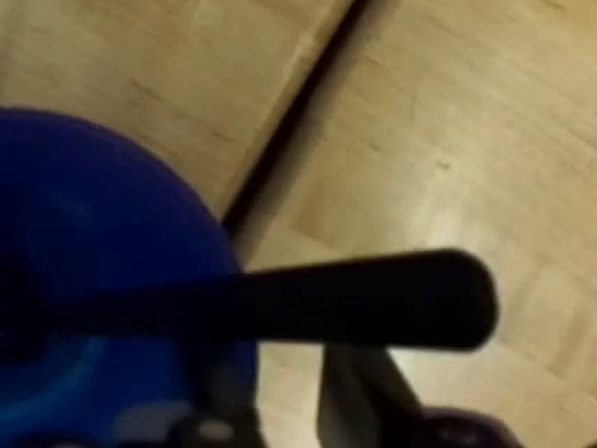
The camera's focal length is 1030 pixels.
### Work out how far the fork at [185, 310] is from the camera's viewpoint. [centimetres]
That's 16.1 centimetres.

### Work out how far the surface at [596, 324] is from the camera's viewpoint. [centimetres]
That's 28.1 centimetres.

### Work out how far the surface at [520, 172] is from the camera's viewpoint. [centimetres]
That's 27.6 centimetres.

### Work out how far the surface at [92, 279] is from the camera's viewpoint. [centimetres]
That's 17.4 centimetres.

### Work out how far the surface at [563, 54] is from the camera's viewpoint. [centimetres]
That's 27.7 centimetres.

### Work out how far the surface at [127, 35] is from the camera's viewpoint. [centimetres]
That's 25.6 centimetres.

